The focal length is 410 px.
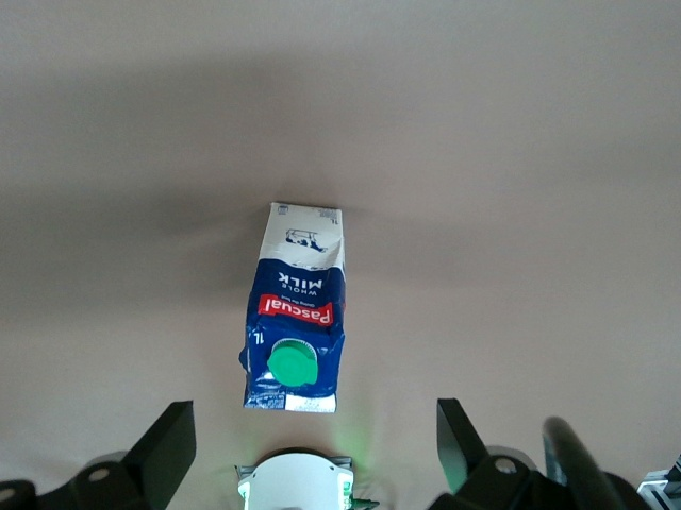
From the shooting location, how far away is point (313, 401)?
0.297 meters

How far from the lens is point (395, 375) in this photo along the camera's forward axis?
22.62 inches

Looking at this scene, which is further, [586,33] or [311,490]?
[311,490]

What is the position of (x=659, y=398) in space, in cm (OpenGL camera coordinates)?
(49.3, -22.3, -63.7)

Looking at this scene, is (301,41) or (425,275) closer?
(301,41)

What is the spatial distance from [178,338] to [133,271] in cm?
10.6

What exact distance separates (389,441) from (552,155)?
18.86 inches

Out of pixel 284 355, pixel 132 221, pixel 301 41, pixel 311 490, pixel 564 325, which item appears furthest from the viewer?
pixel 311 490

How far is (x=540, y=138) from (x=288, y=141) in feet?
0.831

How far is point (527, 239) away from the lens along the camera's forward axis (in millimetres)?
475

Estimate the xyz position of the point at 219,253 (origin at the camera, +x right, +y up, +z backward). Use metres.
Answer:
(-0.138, 0.004, -0.461)

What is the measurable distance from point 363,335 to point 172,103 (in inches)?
13.47

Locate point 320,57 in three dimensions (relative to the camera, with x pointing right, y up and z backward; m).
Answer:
(-0.020, 0.178, -0.367)

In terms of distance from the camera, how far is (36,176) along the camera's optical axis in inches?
15.95

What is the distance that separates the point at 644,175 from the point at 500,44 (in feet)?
0.737

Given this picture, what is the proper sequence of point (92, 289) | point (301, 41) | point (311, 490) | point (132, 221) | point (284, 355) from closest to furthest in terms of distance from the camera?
point (284, 355) → point (301, 41) → point (132, 221) → point (92, 289) → point (311, 490)

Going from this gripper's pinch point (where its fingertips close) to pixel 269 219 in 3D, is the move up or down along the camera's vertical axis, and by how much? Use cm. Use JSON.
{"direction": "up", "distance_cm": 9.6}

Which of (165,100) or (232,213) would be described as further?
(232,213)

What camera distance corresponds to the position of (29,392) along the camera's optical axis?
55.1 cm

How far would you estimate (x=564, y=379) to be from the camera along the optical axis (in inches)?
23.63

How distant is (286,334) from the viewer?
11.10 inches

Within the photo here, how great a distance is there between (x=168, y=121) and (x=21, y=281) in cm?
26.5

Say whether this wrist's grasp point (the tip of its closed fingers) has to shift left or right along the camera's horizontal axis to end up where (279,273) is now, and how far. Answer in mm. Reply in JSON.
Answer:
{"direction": "left", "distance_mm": 40}

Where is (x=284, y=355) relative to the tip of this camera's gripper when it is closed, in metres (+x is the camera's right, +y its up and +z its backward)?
(-0.028, -0.007, -0.112)

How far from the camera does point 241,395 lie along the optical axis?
1.897 feet

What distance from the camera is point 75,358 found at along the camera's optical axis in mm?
526

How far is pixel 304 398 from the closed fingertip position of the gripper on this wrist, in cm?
14.1
